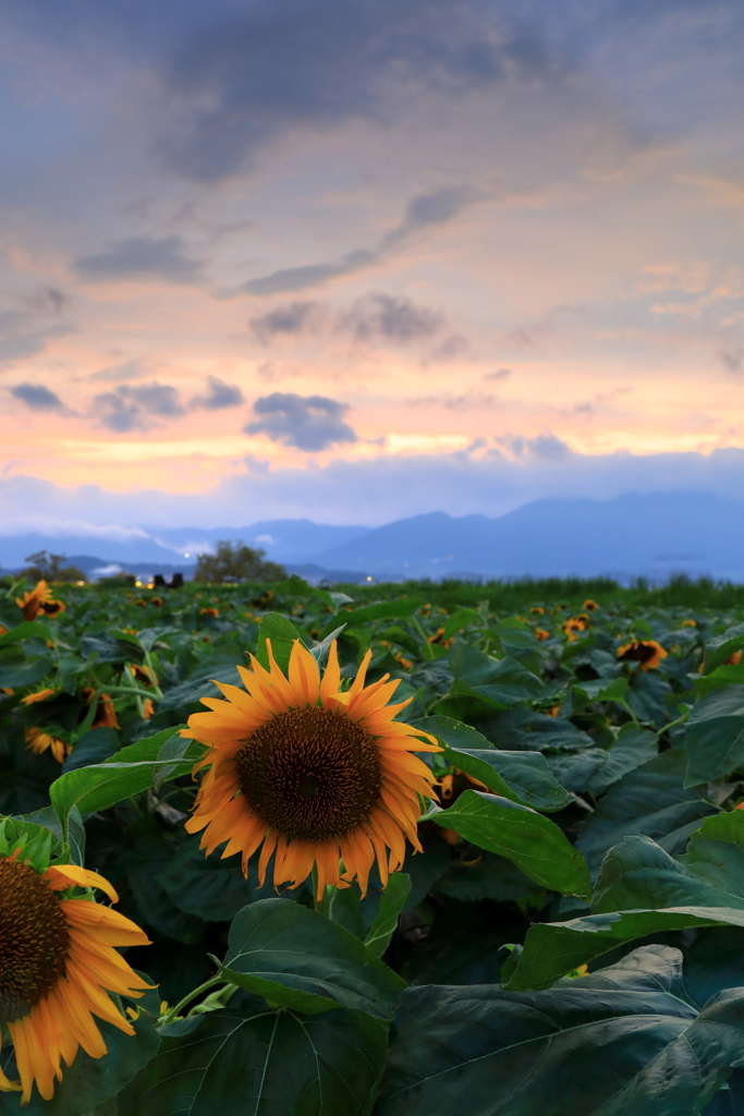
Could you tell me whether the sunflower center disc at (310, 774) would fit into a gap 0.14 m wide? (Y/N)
Y
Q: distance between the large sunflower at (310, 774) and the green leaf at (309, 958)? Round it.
0.12 m
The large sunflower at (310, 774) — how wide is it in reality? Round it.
0.18 m
